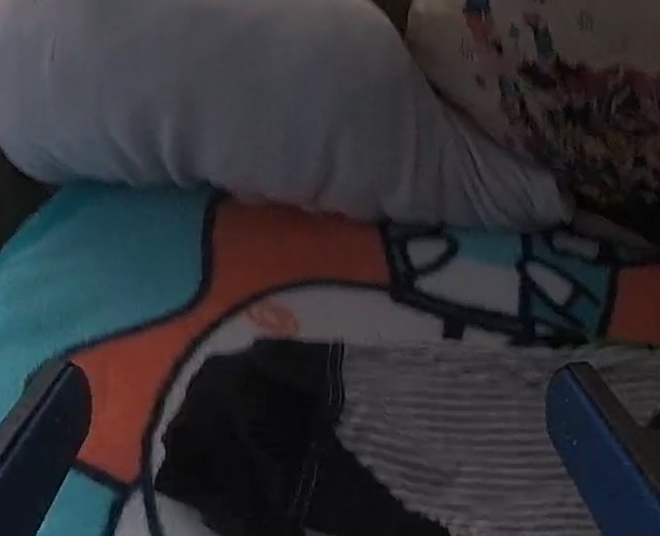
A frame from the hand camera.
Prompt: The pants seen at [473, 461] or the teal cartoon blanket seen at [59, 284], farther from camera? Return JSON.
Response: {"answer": "teal cartoon blanket"}

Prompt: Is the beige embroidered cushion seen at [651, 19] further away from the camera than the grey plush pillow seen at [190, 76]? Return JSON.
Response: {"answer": false}

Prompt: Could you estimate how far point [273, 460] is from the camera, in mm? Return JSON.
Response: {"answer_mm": 266}

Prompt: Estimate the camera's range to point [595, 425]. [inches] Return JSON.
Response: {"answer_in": 3.6}

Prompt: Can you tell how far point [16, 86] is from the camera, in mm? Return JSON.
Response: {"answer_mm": 386}

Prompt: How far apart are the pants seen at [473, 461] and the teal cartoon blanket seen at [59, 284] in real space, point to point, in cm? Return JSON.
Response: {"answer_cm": 30.0}

